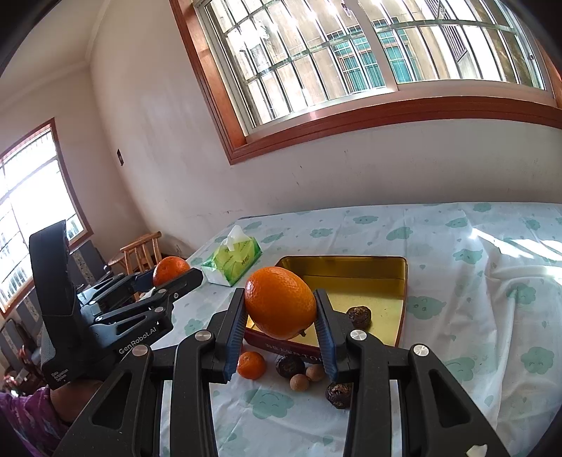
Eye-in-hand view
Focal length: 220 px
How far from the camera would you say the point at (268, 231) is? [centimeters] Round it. Roughly 69 cm
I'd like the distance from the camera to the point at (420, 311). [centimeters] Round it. Roughly 25 cm
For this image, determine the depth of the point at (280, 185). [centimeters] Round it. Roughly 90 cm
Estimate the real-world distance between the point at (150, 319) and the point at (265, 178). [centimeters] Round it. Roughly 86 cm
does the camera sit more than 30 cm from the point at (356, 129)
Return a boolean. True
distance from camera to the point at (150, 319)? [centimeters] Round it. Roughly 12 cm
